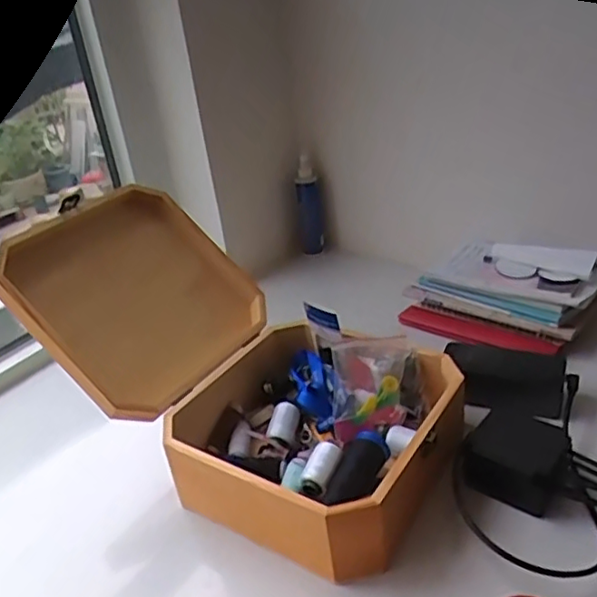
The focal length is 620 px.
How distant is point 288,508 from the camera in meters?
0.505

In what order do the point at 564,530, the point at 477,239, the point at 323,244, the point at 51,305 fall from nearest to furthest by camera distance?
1. the point at 564,530
2. the point at 51,305
3. the point at 477,239
4. the point at 323,244

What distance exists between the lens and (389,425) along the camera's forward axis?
2.117ft

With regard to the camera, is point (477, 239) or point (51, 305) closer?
point (51, 305)

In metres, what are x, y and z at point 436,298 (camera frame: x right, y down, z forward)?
(0.191, -0.001, 0.855)

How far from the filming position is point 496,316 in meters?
0.810

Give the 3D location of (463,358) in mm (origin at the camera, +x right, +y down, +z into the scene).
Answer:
(185, 68, 696)

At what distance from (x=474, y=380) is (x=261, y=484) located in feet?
0.972

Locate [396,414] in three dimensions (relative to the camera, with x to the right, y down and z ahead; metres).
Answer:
(0.102, 0.121, 0.647)

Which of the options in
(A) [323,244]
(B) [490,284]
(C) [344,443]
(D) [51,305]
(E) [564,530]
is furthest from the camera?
(A) [323,244]

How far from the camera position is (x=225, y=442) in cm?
67.8

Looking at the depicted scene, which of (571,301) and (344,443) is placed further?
(571,301)

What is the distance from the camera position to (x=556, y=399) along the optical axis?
26.59 inches

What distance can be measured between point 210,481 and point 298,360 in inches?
8.11

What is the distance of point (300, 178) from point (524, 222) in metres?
0.369

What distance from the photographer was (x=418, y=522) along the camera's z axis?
557 mm

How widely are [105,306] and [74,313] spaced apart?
0.035 meters

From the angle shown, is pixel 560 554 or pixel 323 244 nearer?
pixel 560 554

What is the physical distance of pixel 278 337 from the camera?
730 mm

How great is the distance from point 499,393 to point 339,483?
0.222 meters

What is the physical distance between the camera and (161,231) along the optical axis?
0.769m

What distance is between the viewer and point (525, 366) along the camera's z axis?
0.690 metres

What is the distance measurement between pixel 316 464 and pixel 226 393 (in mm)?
139
